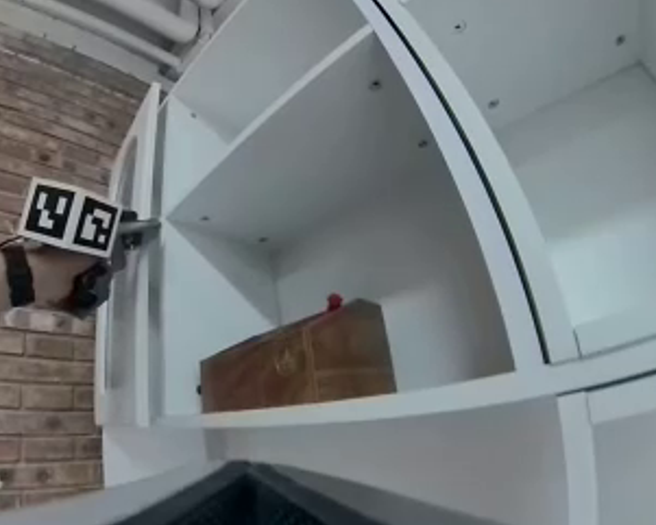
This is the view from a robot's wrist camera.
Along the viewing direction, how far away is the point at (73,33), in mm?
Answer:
Roughly 907 mm.
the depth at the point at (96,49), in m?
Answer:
Roughly 0.981 m.
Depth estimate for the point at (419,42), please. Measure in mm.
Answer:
Roughly 246 mm.
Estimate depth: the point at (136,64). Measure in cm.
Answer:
Roughly 112.4 cm.
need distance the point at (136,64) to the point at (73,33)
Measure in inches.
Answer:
Roughly 11.2 in.
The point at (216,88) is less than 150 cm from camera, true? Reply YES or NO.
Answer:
YES.
